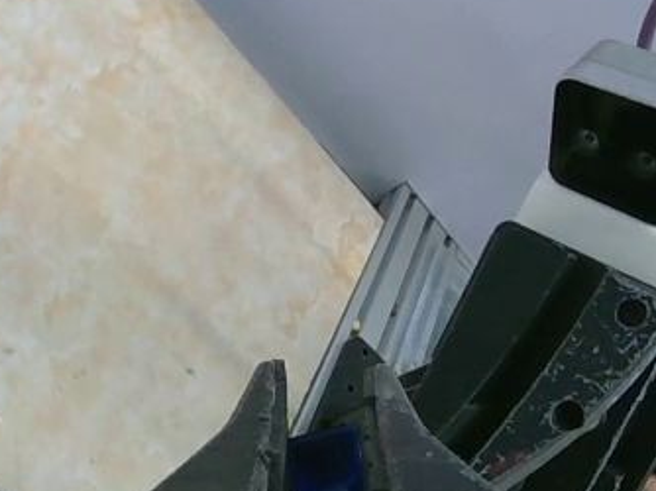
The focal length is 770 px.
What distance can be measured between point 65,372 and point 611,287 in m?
0.32

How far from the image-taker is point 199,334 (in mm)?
507

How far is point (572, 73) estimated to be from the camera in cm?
21.3

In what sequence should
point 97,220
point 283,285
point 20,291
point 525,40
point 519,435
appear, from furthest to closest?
1. point 525,40
2. point 283,285
3. point 97,220
4. point 20,291
5. point 519,435

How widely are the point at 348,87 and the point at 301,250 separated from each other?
188mm

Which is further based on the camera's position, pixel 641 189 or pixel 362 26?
pixel 362 26

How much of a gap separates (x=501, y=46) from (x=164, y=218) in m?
0.33

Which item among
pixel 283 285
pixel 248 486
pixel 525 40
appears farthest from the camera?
pixel 525 40

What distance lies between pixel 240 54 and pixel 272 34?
0.191 ft

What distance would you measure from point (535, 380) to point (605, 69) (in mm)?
87

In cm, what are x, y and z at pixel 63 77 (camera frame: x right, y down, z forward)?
(-17.5, -11.1, 51.2)

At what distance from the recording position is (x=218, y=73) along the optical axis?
0.64 meters

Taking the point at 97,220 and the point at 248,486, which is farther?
the point at 97,220

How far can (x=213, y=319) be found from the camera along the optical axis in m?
0.52

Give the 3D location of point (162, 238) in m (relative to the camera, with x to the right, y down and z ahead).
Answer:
(-0.111, -0.004, 0.517)

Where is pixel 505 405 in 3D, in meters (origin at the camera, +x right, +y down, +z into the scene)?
(0.047, 0.043, 0.202)

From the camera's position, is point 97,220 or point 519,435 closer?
point 519,435

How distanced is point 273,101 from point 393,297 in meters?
0.20

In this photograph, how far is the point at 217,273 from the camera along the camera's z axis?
54.0 centimetres

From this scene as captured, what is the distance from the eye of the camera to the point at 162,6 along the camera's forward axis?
61.7cm

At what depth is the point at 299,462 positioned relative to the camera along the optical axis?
0.14 metres

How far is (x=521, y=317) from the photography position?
210mm

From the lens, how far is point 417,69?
2.281ft
